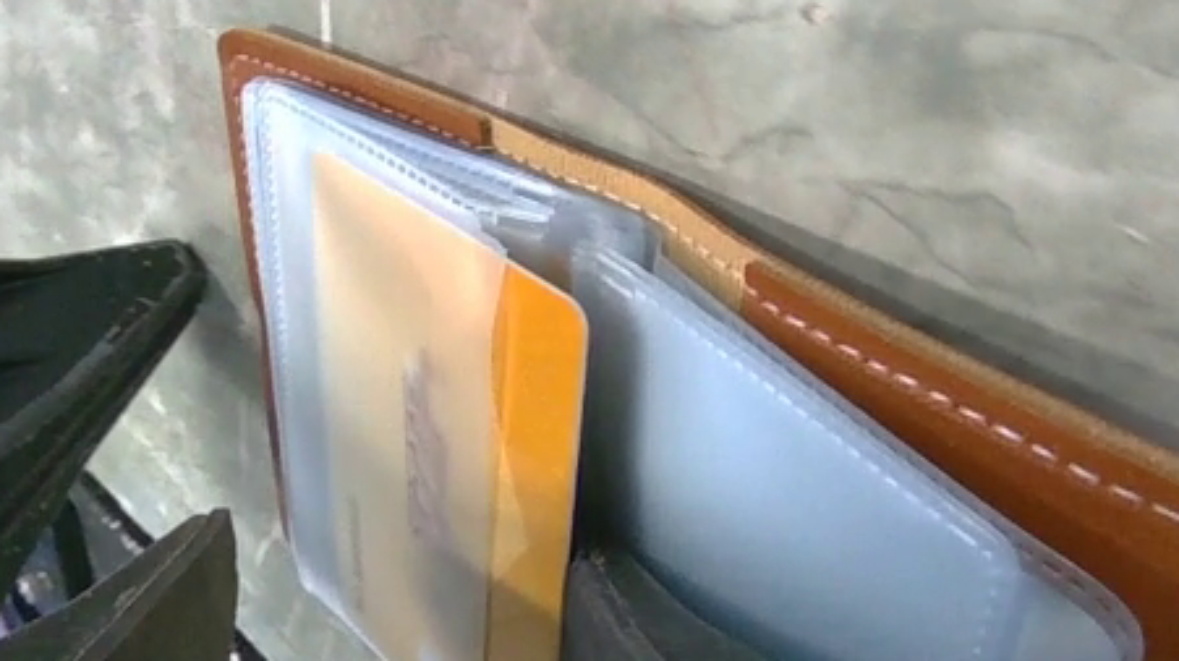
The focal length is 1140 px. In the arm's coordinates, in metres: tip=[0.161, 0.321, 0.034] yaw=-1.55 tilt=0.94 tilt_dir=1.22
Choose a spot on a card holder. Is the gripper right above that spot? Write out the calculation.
Card holder: at (1135, 563)
Going straight down, the gripper lands at: (441, 517)
Gap right in the image ≈ 0.075 m
Gap up in the image ≈ 0.038 m, ignoring height (the point only appears below the landing spot because of the viewpoint)
Image right, in the arm's axes = (cos(yaw), sin(yaw)) = (cos(-1.55), sin(-1.55)) = (0.021, -1.000)
Image up, in the arm's axes = (-sin(yaw), cos(yaw)) = (1.000, 0.021)
Move = gap right × image right + gap up × image up = 0.075 × (0.021, -1.000) + 0.038 × (1.000, 0.021) = (0.040, -0.074) m
Goal = tip + move = (0.161, 0.321) + (0.040, -0.074) = (0.201, 0.247) m
Distance to move = √(0.040² + (-0.074)²) = 0.084 m
Lined up (within 0.02 m)? 0.084 ≥ 0.02, so no
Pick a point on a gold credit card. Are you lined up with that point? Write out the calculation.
Gold credit card: at (453, 471)
Going straight down, the gripper lands at: (441, 517)
Gap right in the image ≈ 0.002 m
Gap up in the image ≈ 0.010 m
Image right, in the arm's axes = (cos(yaw), sin(yaw)) = (cos(-1.55), sin(-1.55)) = (0.021, -1.000)
Image up, in the arm's axes = (-sin(yaw), cos(yaw)) = (1.000, 0.021)
Move = gap right × image right + gap up × image up = 0.002 × (0.021, -1.000) + 0.010 × (1.000, 0.021) = (0.010, -0.002) m
Goal = tip + move = (0.161, 0.321) + (0.010, -0.002) = (0.171, 0.319) m
Distance to move = √(0.010² + (-0.002)²) = 0.010 m
Lined up (within 0.02 m)? 0.010 < 0.02, so yes
